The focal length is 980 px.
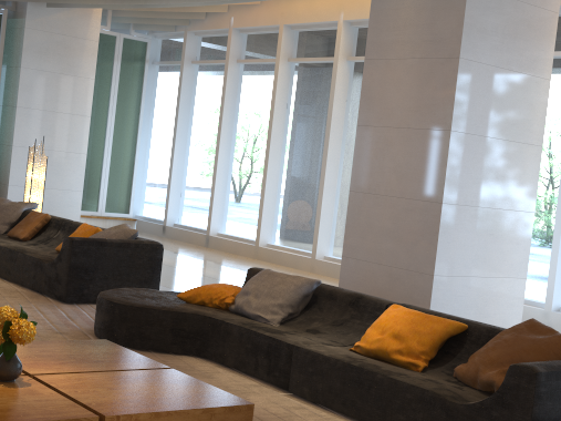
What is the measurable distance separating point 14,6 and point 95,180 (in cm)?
316

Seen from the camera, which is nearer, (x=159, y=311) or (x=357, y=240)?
(x=159, y=311)

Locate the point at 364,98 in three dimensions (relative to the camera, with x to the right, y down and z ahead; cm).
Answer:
(79, -106, 923)

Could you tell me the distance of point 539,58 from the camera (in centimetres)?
887

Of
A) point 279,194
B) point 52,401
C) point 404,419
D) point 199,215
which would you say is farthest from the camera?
point 199,215

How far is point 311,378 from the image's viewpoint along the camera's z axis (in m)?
5.85

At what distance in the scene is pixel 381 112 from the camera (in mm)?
9024

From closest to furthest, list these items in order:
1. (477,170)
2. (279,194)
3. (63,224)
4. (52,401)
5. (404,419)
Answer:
(52,401) < (404,419) < (477,170) < (63,224) < (279,194)

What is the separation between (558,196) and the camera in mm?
10289

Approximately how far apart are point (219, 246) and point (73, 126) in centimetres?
328

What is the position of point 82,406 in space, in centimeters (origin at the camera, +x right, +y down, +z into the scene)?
(-89, 88, 455)

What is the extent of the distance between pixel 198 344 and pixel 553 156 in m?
5.41

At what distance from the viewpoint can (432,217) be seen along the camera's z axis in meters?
8.40

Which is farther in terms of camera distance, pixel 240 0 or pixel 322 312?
pixel 240 0

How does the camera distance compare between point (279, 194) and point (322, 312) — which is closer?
point (322, 312)

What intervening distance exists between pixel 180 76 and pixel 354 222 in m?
8.32

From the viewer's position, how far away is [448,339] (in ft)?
19.5

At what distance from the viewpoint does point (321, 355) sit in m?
5.81

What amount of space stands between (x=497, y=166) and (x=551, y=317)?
2401 millimetres

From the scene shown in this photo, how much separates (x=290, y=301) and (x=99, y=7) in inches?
384

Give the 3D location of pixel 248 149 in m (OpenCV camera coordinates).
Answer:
(-0.49, -0.96, 15.49)

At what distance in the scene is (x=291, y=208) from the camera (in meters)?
14.5

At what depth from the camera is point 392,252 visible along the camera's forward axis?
28.8 feet
